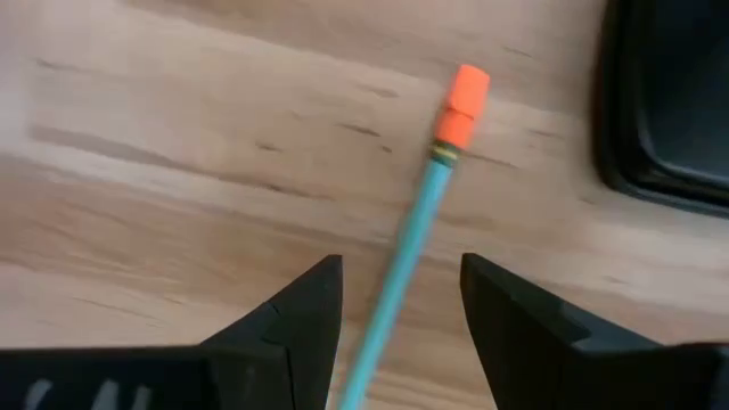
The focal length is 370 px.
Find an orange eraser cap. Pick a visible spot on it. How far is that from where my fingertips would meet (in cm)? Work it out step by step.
Where the fingertips would meet: pixel (407, 268), depth ≈ 10.9 cm
Orange eraser cap: pixel (469, 89), depth ≈ 12.0 cm
Forward = object depth - fingertip depth = 12.0 - 10.9 = 1.1 cm
Right of the fingertips ≈ 2.1 cm
Down from the fingertips ≈ -5.6 cm
Straight-line distance = √(forward² + right² + down²) = √(1.1² + 2.1² + (-5.6)²) = 6.1 cm
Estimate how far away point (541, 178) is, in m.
0.13
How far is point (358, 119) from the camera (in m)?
0.12
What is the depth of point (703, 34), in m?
0.11
